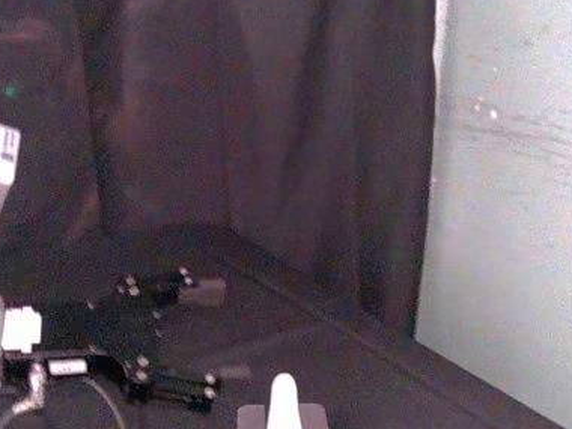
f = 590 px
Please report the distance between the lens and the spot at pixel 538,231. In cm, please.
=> Close to 81.6 centimetres.
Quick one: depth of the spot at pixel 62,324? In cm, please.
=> About 37.3 centimetres.
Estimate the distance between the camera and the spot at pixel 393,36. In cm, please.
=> 84.9 centimetres, roughly.
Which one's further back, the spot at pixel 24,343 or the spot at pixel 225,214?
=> It would be the spot at pixel 225,214.
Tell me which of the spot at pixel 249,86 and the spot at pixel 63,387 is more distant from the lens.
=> The spot at pixel 249,86.
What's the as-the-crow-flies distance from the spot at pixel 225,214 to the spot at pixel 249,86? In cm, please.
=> My estimate is 20.1 centimetres.
